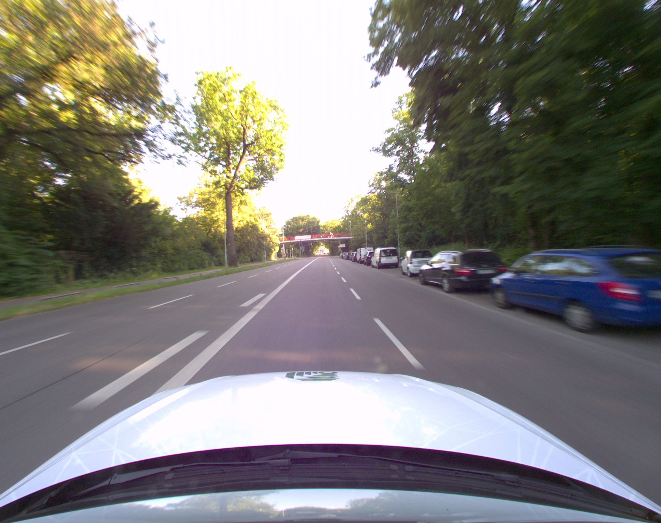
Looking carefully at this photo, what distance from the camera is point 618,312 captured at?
5556 mm

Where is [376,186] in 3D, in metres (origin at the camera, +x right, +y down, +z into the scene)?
(7.11, -12.00, 51.08)

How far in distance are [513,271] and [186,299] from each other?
9.79 metres

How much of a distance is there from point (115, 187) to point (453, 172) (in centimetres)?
2031

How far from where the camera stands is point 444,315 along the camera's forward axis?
25.1ft

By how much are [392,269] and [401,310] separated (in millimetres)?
17134

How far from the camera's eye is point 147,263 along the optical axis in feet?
76.4

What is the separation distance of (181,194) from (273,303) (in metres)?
42.8

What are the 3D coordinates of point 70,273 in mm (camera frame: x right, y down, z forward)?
(-13947, 637, 15915)

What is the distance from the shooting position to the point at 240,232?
45184 millimetres

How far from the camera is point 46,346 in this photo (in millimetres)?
5094

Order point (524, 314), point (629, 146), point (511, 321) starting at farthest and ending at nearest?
point (629, 146)
point (524, 314)
point (511, 321)

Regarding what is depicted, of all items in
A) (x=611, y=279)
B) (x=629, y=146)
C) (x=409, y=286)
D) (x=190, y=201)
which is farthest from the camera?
(x=190, y=201)

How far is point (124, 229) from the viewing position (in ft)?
57.8

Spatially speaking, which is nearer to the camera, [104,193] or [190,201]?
[104,193]

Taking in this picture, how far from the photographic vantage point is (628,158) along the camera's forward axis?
360 inches

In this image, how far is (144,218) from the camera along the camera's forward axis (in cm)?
1872

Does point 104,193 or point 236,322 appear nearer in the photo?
point 236,322

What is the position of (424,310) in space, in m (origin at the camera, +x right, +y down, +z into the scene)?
(2.39, 1.23, 8.44)

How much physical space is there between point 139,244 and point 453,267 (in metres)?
18.0

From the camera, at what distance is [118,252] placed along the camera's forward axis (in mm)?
19383

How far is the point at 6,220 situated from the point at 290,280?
14.1m
